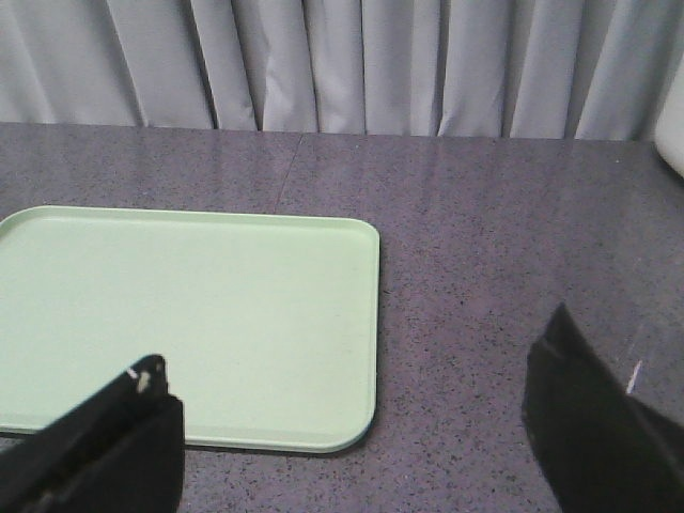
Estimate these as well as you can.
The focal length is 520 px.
The gripper must shift which way to line up with the tray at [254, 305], left or right?
[A] right
[B] left
[B]
What is the depth value of the tray?
[A] 44 cm
[B] 90 cm
[A]
